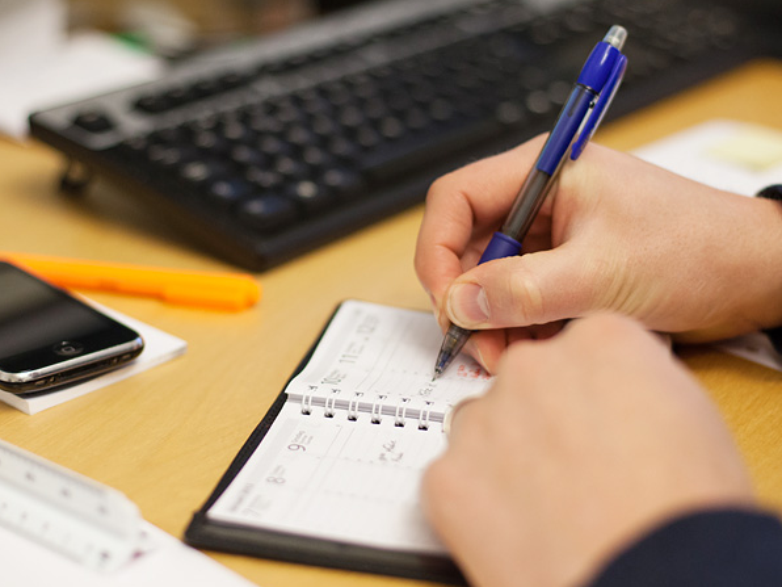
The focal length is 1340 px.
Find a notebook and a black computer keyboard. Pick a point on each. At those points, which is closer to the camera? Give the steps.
Notebook: at (347, 453), depth ≈ 46.8 cm
Black computer keyboard: at (377, 104), depth ≈ 68.3 cm
Depths: 46.8 < 68.3
Answer: notebook
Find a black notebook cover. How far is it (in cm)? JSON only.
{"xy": [305, 544], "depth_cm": 42.9}
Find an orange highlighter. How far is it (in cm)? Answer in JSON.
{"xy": [137, 279], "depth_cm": 57.1}
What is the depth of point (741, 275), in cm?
53.4
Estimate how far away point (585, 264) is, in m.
0.510
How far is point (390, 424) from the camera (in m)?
0.485
